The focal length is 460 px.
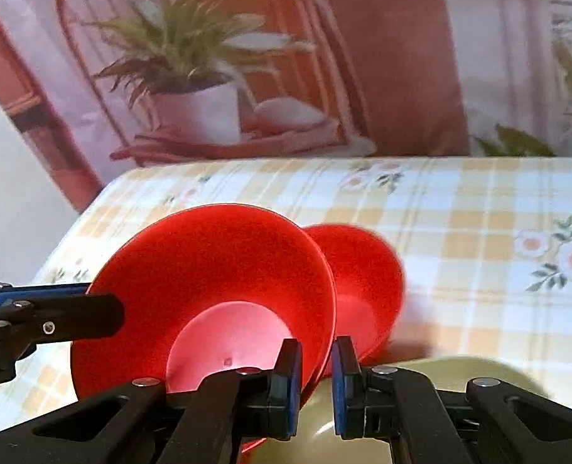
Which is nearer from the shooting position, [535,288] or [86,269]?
[535,288]

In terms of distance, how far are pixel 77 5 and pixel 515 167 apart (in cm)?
57.1

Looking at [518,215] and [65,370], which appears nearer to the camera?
[518,215]

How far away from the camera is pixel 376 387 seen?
0.325 ft

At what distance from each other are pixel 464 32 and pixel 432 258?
0.715 feet

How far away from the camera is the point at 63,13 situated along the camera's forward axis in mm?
562

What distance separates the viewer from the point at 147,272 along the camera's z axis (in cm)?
20.6

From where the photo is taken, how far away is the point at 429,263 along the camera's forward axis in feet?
1.062

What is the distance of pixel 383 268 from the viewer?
28.2 centimetres

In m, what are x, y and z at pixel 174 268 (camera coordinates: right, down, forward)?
(-0.051, 0.017, 0.209)

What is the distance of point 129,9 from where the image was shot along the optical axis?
0.515 m

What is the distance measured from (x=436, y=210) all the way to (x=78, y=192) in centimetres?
79.0

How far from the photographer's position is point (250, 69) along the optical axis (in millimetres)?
518

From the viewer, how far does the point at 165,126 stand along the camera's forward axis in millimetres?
657

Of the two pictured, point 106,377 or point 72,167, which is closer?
point 106,377

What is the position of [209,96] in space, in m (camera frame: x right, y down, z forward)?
(-0.098, -0.171, 0.573)

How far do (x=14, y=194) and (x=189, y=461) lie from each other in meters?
1.156

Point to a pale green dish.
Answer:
(348, 457)
